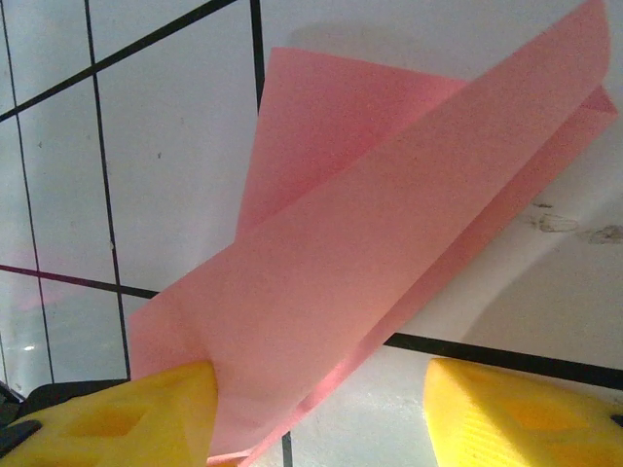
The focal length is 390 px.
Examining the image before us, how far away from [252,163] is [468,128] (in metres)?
0.066

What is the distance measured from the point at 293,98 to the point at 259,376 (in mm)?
76

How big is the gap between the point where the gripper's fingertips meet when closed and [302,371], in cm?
0.9

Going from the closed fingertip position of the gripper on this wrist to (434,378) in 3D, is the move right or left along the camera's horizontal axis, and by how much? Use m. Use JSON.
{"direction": "right", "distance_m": 0.026}

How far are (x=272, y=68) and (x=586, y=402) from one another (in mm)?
107

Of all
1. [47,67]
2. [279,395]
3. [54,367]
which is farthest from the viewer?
[54,367]

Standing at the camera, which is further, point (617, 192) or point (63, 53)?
point (63, 53)

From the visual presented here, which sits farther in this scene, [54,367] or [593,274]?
[54,367]

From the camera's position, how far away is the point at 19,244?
0.253m

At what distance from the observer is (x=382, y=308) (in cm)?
9.1

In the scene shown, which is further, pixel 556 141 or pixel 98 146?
pixel 98 146

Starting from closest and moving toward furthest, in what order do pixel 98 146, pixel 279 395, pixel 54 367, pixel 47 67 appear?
1. pixel 279 395
2. pixel 98 146
3. pixel 47 67
4. pixel 54 367

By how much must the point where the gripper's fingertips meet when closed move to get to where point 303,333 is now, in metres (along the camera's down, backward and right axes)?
(-0.010, -0.005, -0.004)

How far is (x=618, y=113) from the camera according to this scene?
67 mm

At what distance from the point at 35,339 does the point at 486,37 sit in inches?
12.02

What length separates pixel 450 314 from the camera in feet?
0.291

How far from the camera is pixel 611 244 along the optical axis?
69mm

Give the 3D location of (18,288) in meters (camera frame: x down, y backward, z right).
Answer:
(0.035, -0.264, -0.203)

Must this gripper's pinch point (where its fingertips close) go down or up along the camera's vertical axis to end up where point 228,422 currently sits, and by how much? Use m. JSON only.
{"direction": "down", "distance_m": 0.018}

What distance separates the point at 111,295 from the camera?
18.5cm

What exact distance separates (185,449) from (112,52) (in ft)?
0.518

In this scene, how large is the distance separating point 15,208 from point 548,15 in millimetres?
300

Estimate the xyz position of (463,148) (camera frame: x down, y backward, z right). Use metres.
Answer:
(-0.018, -0.078, 0.031)

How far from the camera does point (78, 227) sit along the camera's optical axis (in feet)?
0.648

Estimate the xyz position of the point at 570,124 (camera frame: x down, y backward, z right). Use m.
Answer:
(-0.021, -0.070, 0.048)

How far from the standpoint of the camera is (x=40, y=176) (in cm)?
22.0

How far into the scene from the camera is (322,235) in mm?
92
